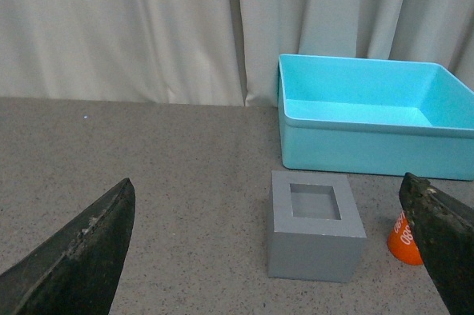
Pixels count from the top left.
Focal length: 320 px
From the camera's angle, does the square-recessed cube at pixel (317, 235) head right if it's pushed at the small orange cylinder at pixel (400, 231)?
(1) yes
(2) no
(1)
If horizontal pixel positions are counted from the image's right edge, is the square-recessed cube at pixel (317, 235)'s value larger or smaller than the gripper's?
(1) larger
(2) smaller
(2)
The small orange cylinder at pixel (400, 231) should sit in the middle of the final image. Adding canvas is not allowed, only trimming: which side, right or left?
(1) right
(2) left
(2)
